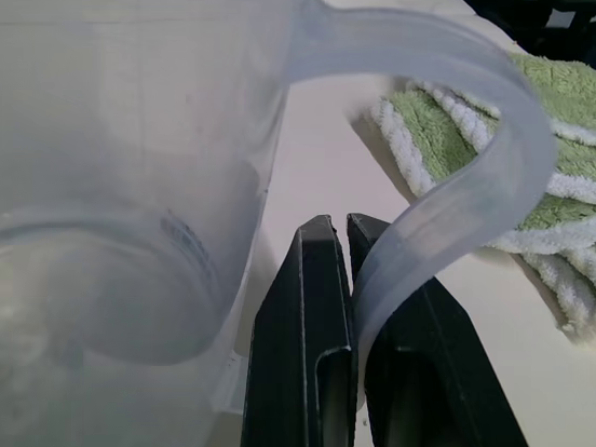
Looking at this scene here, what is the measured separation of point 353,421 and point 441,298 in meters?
0.023

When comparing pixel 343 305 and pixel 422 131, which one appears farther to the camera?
pixel 422 131

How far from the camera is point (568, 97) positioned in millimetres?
207

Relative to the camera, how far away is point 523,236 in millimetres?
155

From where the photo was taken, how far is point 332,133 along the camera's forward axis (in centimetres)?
19.4

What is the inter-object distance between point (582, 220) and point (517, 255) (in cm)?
2.5

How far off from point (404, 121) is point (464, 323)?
138 mm

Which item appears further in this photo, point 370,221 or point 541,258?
point 541,258

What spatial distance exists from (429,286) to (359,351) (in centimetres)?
1.5

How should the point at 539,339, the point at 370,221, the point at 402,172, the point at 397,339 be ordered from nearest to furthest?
the point at 397,339 < the point at 370,221 < the point at 539,339 < the point at 402,172

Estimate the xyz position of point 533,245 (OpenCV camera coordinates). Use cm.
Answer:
(8.3, 0.8, 15.3)

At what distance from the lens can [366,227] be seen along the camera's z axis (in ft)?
0.268

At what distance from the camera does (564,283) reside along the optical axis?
0.154 metres

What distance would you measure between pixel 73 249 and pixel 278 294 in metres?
0.091

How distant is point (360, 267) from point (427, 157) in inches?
4.64

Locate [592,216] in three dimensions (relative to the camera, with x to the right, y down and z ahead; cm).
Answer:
(10.4, -0.3, 15.3)

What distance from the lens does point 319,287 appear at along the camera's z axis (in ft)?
0.222

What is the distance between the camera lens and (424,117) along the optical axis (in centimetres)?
18.9

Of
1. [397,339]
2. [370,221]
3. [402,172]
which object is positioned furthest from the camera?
[402,172]

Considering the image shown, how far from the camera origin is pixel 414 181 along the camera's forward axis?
0.572ft

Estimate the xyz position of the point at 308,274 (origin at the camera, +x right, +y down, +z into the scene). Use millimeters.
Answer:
(2, 8, 71)

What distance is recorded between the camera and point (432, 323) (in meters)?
0.064
